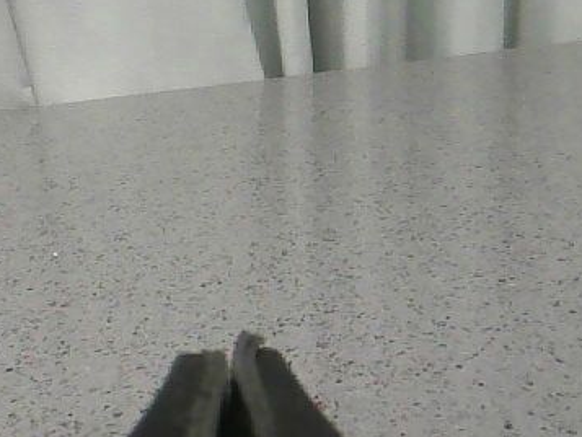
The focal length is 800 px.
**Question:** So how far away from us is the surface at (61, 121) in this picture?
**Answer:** It's about 60.9cm away.

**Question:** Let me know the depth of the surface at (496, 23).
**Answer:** It's roughly 72.7cm from the lens.

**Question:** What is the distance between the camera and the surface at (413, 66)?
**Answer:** Approximately 69.6cm.

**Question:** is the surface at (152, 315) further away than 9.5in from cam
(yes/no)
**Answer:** Yes

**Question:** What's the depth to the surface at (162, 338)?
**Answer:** It's roughly 30.4cm from the lens.

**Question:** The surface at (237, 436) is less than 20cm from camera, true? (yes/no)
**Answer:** Yes

